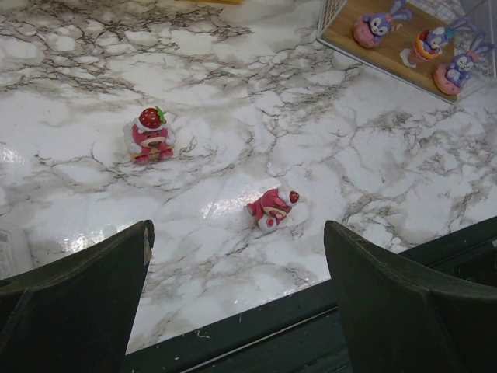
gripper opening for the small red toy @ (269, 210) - 3.8 centimeters
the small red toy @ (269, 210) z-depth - 34.4 centimeters
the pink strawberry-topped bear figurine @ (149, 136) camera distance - 31.6 centimeters
